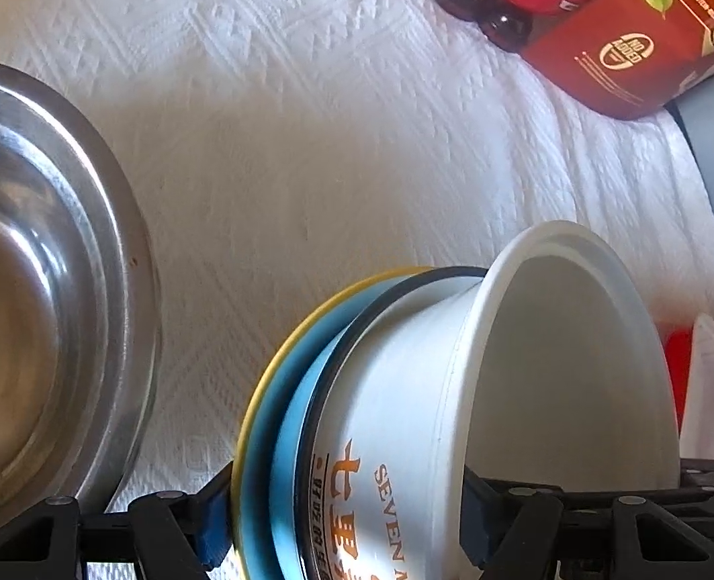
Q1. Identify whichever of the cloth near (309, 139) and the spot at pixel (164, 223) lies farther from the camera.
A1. the cloth near (309, 139)

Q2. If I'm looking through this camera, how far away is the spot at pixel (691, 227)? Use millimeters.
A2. approx. 415mm

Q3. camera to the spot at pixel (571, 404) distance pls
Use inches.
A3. approx. 6.8in

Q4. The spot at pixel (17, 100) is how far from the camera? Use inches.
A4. approx. 4.8in

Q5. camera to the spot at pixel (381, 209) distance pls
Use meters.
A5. approx. 0.253m

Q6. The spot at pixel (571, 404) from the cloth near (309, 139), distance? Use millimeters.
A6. approx. 171mm

